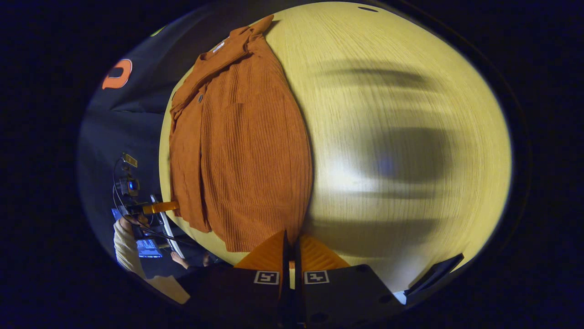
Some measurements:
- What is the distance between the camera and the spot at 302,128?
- About 0.132 m.
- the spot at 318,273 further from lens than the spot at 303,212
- No.
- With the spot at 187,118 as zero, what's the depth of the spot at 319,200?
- About -0.143 m.
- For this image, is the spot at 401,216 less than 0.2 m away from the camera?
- Yes.
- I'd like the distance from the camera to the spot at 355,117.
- About 0.113 m.
